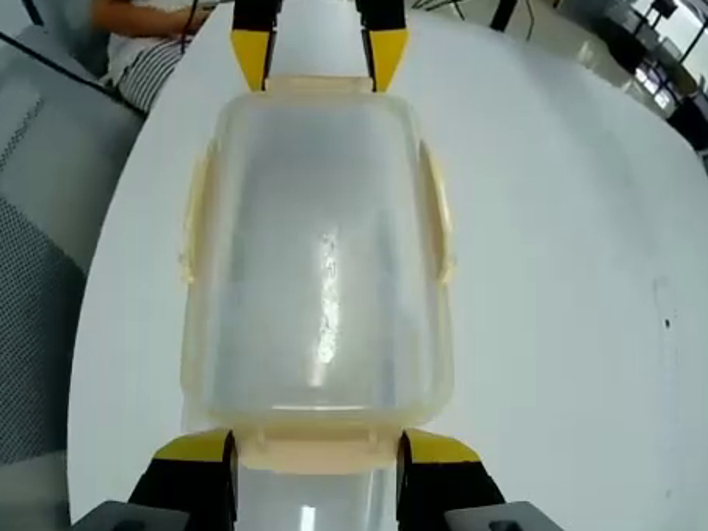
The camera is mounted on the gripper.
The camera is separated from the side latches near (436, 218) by 5.6 in.
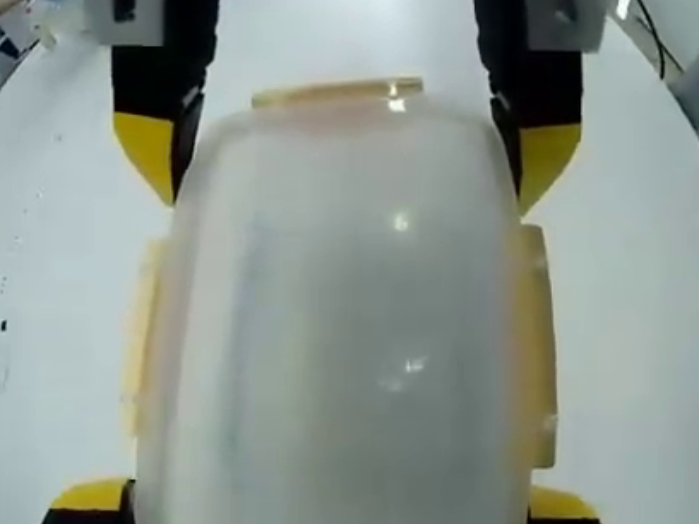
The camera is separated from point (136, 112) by 3.3 in.
